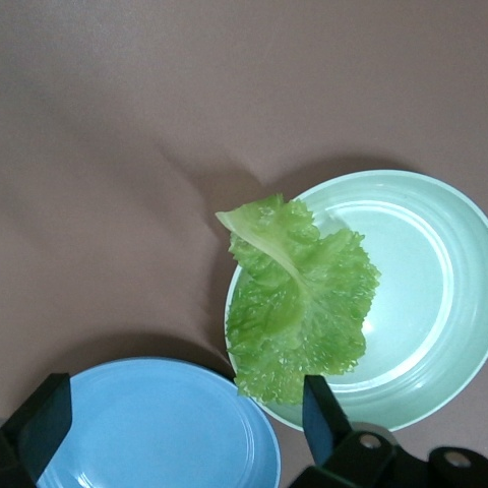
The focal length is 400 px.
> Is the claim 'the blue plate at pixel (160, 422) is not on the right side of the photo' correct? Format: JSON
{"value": "yes"}
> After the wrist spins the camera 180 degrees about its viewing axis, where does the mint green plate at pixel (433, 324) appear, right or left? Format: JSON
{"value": "left"}
